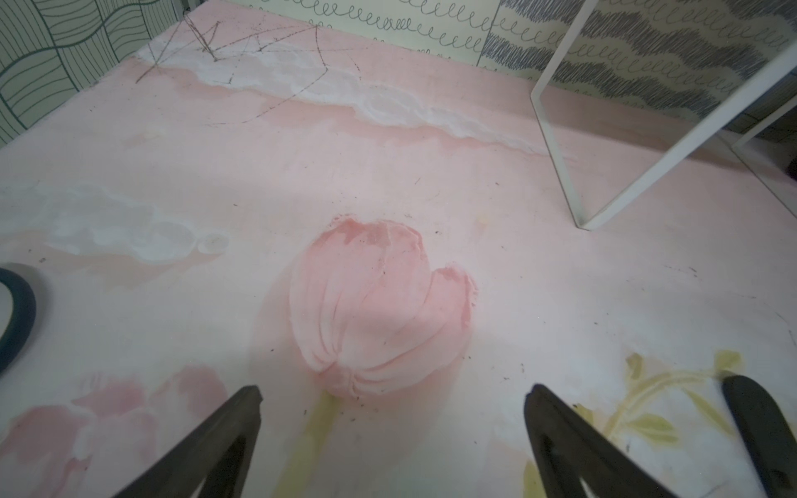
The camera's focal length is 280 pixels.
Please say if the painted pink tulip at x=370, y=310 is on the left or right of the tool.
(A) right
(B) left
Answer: B
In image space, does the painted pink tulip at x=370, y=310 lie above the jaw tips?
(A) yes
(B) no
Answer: A
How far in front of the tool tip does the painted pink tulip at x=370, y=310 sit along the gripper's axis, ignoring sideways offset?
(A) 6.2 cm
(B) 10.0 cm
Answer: A
